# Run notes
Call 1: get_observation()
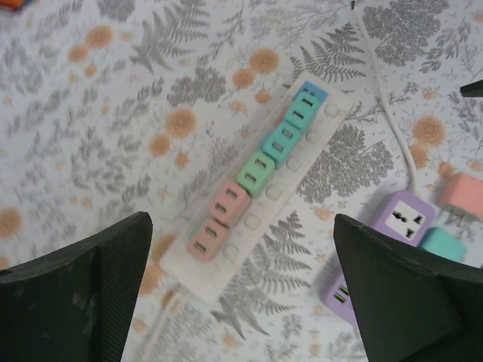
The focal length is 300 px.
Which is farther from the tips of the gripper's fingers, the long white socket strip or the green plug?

long white socket strip

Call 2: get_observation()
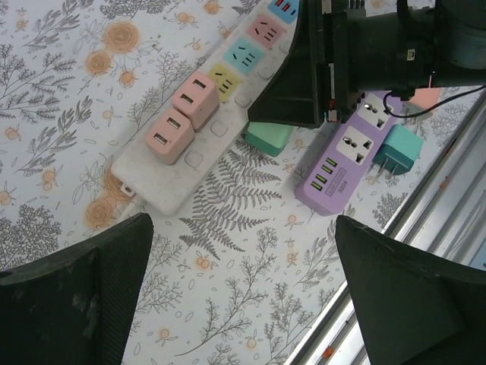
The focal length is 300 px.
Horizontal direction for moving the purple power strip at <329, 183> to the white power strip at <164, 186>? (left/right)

left

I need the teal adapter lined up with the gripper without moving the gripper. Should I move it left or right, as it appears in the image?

left

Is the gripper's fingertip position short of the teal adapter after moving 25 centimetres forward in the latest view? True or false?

False

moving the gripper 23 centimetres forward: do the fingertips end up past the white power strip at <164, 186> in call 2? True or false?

True

